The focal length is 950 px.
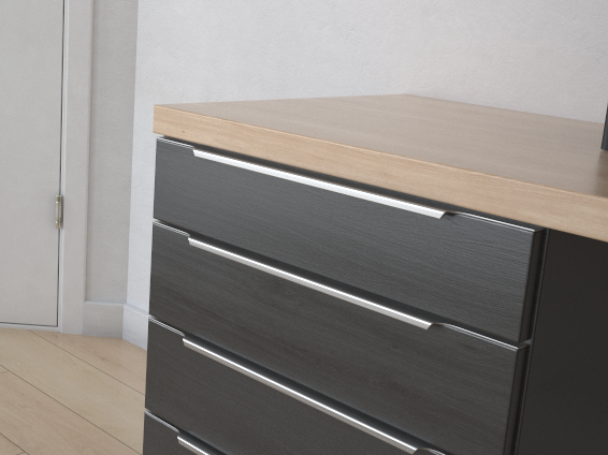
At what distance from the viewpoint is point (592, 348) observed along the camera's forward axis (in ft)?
3.71

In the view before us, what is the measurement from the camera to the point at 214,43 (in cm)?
214

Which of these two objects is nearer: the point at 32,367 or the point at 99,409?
the point at 99,409

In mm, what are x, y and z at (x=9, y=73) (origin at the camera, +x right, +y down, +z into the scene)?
(-740, -387, 2342)

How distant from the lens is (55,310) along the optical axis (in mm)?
2496

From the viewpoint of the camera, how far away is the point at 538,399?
1061 millimetres

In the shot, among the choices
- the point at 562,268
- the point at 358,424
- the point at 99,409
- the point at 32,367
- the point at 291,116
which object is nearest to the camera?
the point at 562,268

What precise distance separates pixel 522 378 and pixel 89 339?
165 cm

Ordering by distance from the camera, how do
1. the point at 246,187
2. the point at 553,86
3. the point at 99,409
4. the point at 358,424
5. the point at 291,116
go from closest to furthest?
the point at 358,424 → the point at 246,187 → the point at 291,116 → the point at 553,86 → the point at 99,409

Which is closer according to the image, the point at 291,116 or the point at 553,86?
the point at 291,116

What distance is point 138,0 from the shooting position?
2313mm

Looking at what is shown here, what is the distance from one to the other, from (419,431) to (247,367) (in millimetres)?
276

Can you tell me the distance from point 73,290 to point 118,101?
52cm

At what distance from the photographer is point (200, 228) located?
52.6 inches

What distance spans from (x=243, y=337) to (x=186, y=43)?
3.59ft

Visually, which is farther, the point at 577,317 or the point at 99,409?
the point at 99,409

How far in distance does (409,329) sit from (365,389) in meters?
0.11

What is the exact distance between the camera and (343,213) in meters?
1.15

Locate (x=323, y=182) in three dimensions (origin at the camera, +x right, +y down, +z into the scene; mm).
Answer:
(23, -54, 1149)

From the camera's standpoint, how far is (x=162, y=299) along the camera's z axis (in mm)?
1417

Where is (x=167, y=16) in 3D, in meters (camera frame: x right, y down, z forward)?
(-0.33, -0.50, 2.25)

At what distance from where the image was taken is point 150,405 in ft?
4.82

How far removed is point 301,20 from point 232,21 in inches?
8.1
